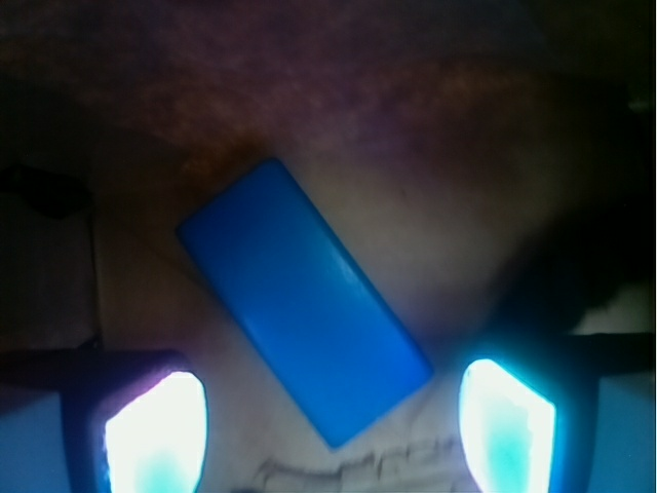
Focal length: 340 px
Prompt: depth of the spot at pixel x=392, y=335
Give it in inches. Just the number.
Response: 3.5

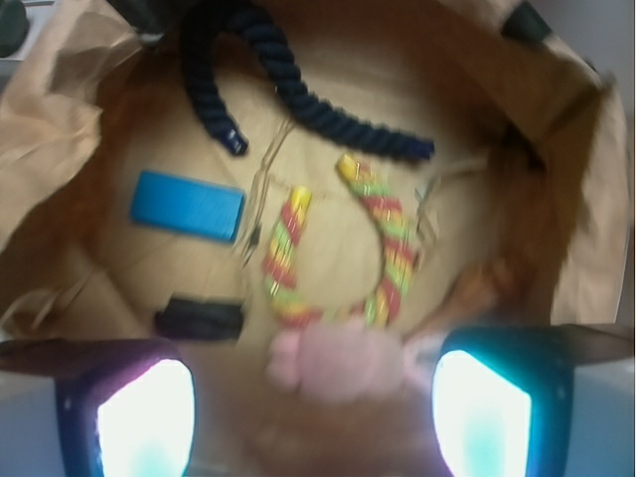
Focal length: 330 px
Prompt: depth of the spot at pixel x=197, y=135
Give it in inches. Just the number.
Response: 8.3

